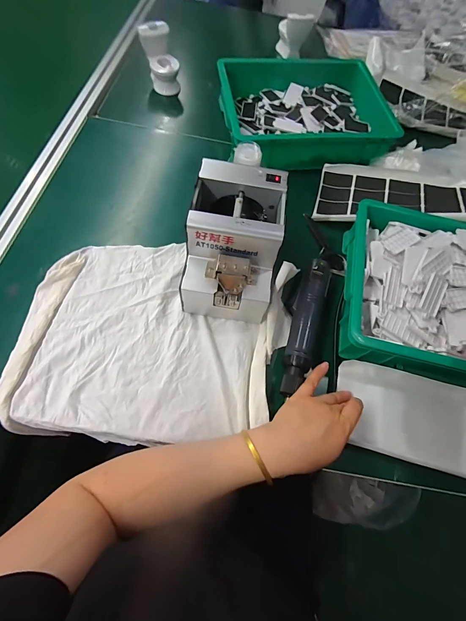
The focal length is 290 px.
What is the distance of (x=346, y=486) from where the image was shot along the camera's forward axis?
2.552ft

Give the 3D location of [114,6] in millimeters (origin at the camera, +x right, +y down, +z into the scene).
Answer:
(-451, -1160, 1123)

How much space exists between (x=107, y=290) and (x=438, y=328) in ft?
1.650

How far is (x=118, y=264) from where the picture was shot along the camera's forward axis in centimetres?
48.7

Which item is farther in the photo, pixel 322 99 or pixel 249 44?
pixel 249 44

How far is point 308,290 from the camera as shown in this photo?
469 millimetres

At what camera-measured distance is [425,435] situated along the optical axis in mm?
410

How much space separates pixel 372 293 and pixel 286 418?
24.2cm

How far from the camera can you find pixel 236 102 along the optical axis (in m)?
0.665

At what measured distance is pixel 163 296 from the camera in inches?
18.25

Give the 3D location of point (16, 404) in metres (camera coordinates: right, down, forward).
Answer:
(-0.284, 0.124, 0.386)

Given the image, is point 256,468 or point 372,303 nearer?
point 256,468

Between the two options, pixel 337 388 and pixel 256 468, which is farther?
pixel 337 388

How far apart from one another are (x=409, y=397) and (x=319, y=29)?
0.968 metres

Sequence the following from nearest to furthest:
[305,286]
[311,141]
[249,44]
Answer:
[305,286]
[311,141]
[249,44]

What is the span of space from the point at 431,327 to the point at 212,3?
1175 mm

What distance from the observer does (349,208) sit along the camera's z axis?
1.818 ft

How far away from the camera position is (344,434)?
0.335 m

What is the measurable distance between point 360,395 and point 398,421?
0.062 m

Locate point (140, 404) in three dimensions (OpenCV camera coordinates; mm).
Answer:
(-127, 129, 403)

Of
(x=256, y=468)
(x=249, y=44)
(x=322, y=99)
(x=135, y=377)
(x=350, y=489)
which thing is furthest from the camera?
(x=249, y=44)

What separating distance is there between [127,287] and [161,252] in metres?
0.083

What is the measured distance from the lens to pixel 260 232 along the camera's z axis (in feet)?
1.218
